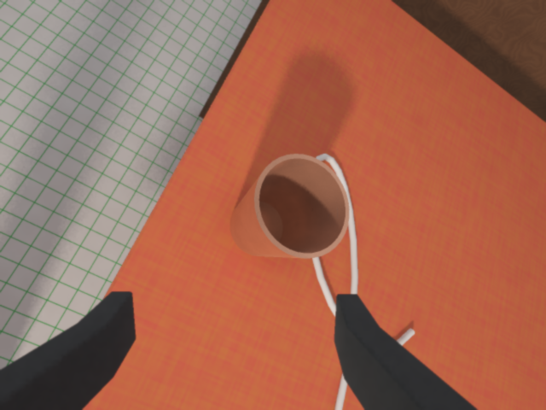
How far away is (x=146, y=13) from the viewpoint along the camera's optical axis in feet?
3.880

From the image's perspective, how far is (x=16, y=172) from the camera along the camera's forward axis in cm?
95.7

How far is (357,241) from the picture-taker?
0.351 metres

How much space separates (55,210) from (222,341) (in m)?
0.847

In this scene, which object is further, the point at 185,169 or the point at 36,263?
the point at 36,263

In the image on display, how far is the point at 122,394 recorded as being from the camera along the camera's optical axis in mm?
254

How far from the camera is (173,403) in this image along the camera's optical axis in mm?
265

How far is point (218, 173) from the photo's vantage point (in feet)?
1.028

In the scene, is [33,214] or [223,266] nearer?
[223,266]

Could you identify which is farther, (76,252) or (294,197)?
(76,252)

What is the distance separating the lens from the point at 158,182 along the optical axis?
3.563 feet

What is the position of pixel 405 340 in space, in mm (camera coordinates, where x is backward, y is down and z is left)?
(-341, 115, -113)

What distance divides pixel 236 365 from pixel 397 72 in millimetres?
323

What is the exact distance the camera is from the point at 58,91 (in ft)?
3.397

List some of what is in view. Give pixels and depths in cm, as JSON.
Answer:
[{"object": "cup", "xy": [292, 210], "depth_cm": 30.7}]

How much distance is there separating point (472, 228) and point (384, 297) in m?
0.135

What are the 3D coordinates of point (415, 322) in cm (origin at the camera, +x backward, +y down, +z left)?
(-35.6, 10.4, -12.6)

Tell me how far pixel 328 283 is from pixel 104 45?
1.061 m
